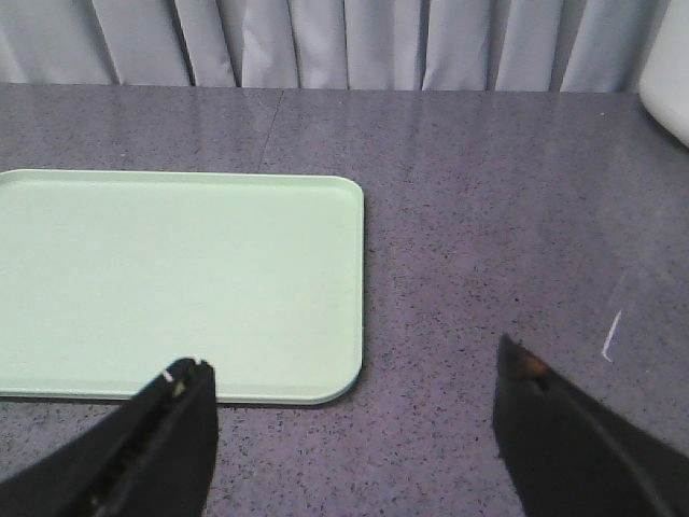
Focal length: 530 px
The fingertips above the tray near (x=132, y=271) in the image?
No.
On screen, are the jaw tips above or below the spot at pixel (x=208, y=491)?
Above.
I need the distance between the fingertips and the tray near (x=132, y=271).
35.8 centimeters.
